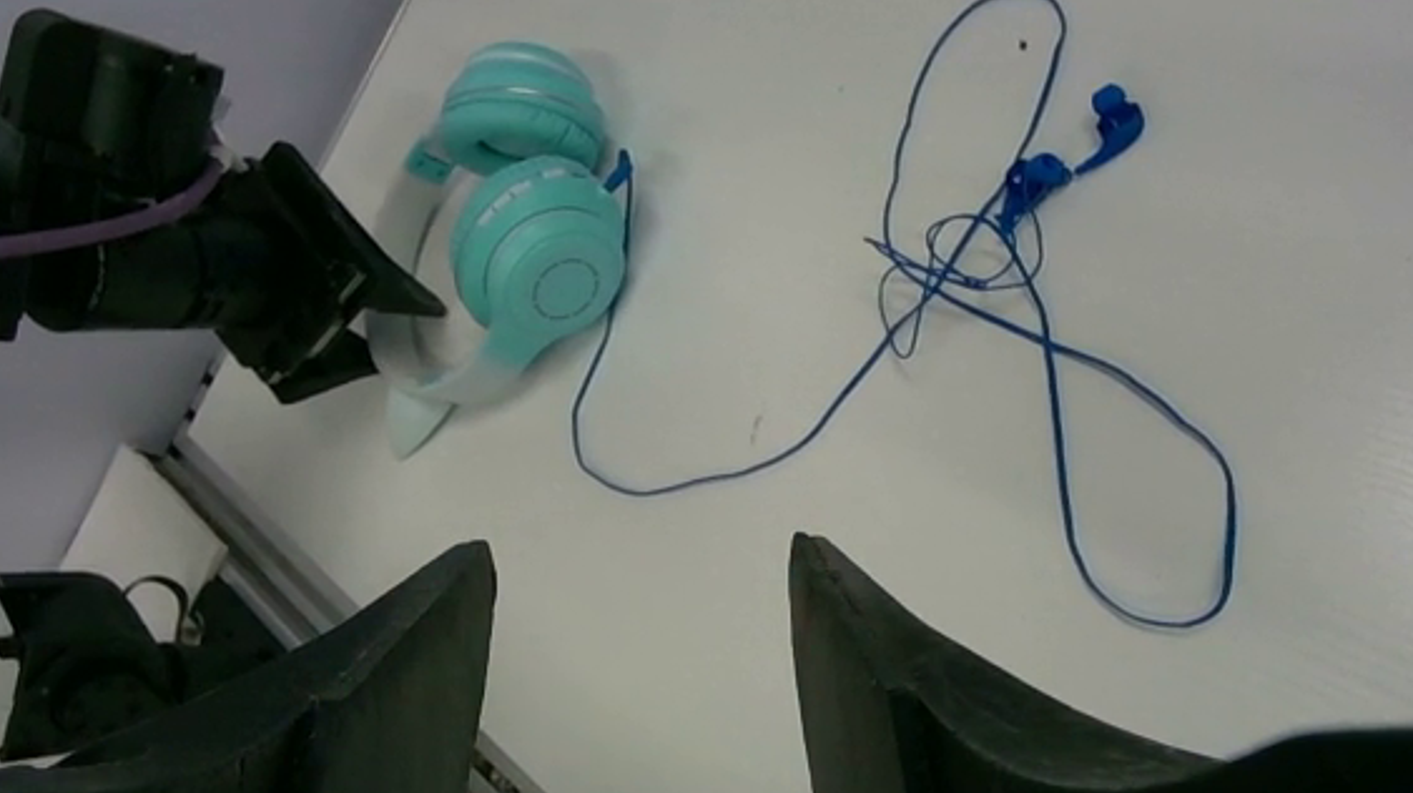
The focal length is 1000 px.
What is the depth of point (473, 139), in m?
0.495
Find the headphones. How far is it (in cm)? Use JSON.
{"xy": [538, 234], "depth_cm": 44.6}
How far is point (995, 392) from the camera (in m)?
0.372
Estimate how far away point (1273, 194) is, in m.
0.334
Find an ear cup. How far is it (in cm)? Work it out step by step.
Pixel: (523, 99)
Edges: (444, 111), (599, 103)
Apparent size = √((599 − 444)² + (111 − 103)²) = 155 px
Real size ≈ 7.7 cm
Distance from the camera = focal length × real size / apparent size = 1000 × 7.7 / 155 = 49.7 cm
